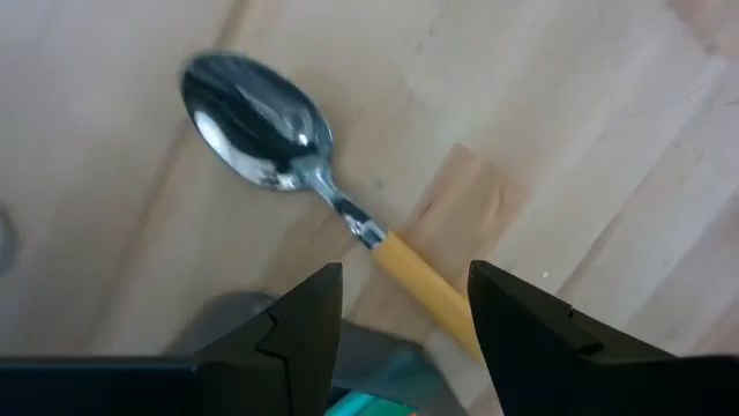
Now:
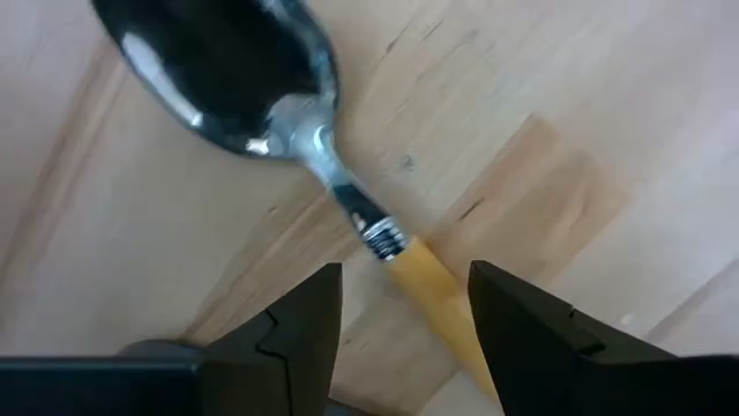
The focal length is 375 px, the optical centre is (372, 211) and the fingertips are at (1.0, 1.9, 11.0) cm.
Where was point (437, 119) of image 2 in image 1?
[395, 153]
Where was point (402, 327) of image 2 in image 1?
[390, 296]
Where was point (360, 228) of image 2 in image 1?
[353, 228]
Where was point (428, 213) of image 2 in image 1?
[397, 215]
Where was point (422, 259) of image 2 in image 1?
[397, 244]
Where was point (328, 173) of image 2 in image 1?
[329, 196]
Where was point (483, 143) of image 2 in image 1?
[426, 166]
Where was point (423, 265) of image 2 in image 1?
[398, 248]
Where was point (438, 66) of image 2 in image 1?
[392, 120]
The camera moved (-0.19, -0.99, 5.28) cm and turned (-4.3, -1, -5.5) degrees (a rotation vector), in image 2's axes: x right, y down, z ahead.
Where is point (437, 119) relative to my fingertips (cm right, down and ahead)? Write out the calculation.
In image 1: (395, 153)
Lens distortion: small
With the camera's turn undone = (395, 153) rotated by (4.3, 1, 5.5) degrees = (409, 127)
Disparity in x = 409 - 437 = -28 px
Pixels from centre = 409 - 372 = 37 px
Depth = (focal length * move right - pixels from centre * move ahead) / disparity = (375 * (-0.19) - 37 * 5.28) / (-28) = (-71.25 - 195.36) / (-28) = -266.61 / (-28) = 9.5 cm
Right of the camera = (x - centre x) * depth / focal length = (437 - 372) * 9.5 / 375 = 1.6 cm
Down from the camera = (y - centre y) * depth / focal length = (119 - 211) * 9.5 / 375 = -2.3 cm
From the fingertips = (right, down, depth) - fingertips = (1.6, -2.3, 9.5) - (1.0, 1.9, 11.0) = (0.6, -4.2, -1.5) cm
Between the fingers? no
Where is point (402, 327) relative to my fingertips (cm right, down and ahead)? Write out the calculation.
In image 1: (390, 296)
Lens distortion: small
With the camera's turn undone = (390, 296) rotated by (4.3, 1, 5.5) degrees = (389, 269)
Disparity in y = 269 - 327 = -58 px
Pixels from centre = 269 - 211 = 58 px
Depth = (focal length * move down - pixels from centre * move ahead) / disparity = (375 * (-0.99) - 58 * 5.28) / (-58) = (-371.25 - 306.24) / (-58) = -677.49 / (-58) = 11.7 cm
Right of the camera = (x - centre x) * depth / focal length = (402 - 372) * 11.7 / 375 = 0.9 cm
Down from the camera = (y - centre y) * depth / focal length = (327 - 211) * 11.7 / 375 = 3.6 cm
From the fingertips = (right, down, depth) - fingertips = (0.9, 3.6, 11.7) - (1.0, 1.9, 11.0) = (-0.1, 1.7, 0.7) cm
Between the fingers? no
